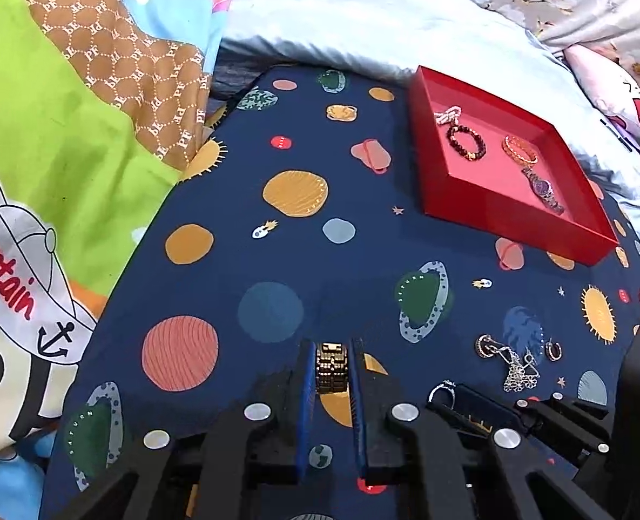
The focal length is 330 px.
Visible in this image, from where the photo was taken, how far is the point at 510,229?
10.84 inches

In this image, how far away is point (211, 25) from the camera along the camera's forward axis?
1.155 ft

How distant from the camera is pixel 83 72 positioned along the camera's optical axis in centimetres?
20.8

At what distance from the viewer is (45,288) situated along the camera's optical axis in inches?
7.21

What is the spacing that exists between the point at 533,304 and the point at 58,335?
1.282 ft

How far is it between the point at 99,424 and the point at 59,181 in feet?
0.57

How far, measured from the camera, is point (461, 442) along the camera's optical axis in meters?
0.07

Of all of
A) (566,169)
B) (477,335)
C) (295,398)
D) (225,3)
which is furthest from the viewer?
(225,3)

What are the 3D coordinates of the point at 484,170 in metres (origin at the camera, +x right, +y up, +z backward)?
(0.192, 0.105, -0.345)

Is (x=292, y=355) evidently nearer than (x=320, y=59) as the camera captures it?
Yes

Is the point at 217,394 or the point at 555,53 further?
the point at 555,53

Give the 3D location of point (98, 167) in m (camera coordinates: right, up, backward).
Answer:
(-0.186, 0.077, -0.225)

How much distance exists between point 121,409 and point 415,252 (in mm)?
234

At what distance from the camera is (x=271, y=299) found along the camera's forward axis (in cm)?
21.0

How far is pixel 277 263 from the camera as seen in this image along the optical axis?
22.6cm

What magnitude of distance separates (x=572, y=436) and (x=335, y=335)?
158mm

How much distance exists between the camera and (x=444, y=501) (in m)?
0.04
